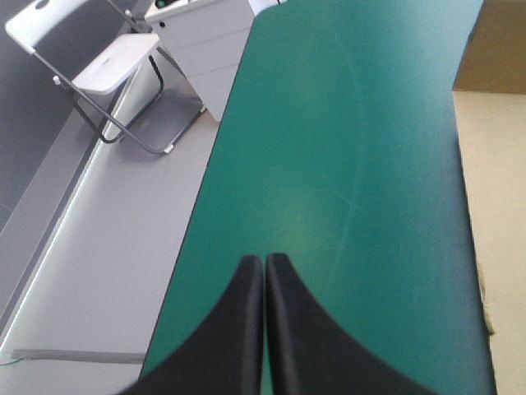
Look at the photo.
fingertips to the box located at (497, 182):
0.284 m.
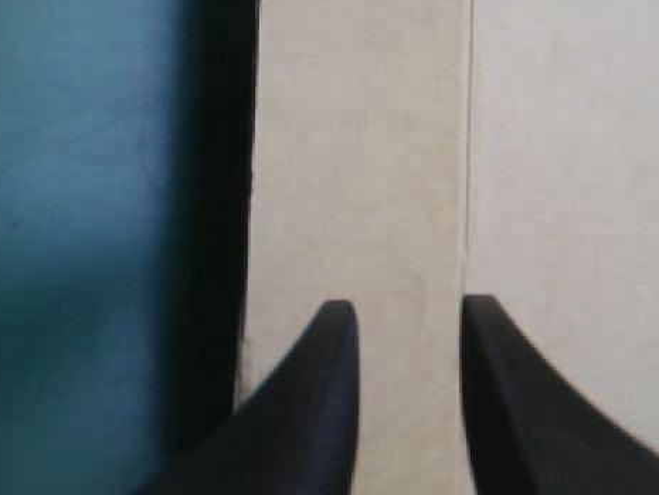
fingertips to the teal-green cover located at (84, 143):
0.113 m.
